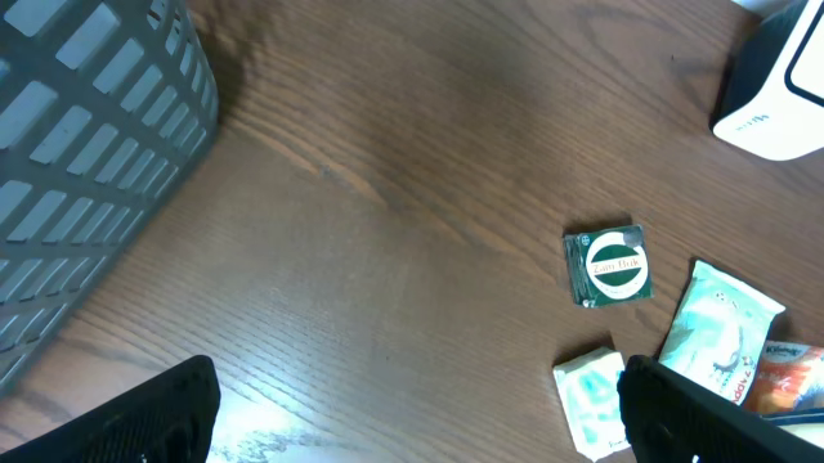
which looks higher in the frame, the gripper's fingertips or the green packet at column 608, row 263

The green packet at column 608, row 263

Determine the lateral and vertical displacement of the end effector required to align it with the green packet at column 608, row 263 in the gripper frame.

6.3 inches right, 4.0 inches down

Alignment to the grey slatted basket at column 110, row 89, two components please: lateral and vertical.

5.3 inches left, 1.9 inches up

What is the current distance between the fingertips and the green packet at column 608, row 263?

Roughly 11.7 inches

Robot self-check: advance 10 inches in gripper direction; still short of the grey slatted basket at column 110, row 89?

No

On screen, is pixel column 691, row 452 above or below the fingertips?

Below

